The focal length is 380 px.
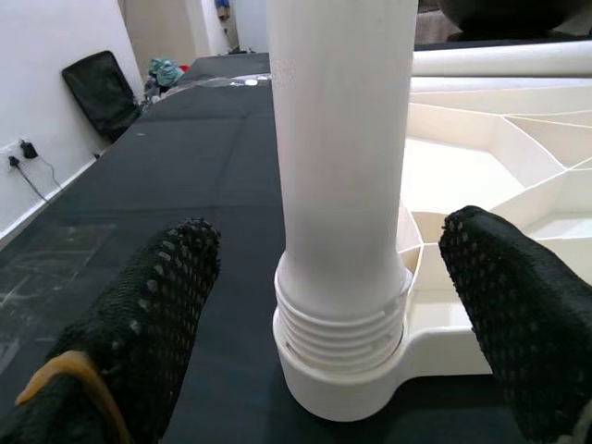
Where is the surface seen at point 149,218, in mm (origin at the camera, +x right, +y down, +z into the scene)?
(-120, 3, 303)

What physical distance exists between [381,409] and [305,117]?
0.436ft

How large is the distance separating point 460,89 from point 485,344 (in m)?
0.37

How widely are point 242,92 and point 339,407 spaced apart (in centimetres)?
50.0

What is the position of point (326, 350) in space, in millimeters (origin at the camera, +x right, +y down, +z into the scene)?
(11, 49, 135)

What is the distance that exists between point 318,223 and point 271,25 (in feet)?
0.18

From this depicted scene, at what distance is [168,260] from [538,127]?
13.38 inches

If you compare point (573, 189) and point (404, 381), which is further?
point (573, 189)

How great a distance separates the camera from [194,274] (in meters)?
0.09

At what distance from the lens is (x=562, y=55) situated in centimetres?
39.3

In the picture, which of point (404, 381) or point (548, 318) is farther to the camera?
point (404, 381)

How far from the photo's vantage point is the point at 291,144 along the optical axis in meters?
0.10

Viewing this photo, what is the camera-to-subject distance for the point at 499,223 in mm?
84

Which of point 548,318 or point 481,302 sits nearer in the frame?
point 548,318

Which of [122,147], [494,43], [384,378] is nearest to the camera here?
[384,378]

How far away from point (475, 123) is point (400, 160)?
278 millimetres

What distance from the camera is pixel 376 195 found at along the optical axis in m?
0.11

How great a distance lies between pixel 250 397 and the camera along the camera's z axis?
173 mm

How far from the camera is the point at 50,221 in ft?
1.02

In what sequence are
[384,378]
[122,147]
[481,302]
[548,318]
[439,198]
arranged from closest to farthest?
[548,318], [481,302], [384,378], [439,198], [122,147]

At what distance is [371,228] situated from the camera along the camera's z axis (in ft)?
0.37

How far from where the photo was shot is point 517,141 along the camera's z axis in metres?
0.31

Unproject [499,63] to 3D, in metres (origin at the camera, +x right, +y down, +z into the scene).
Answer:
(0.218, -0.163, 0.400)
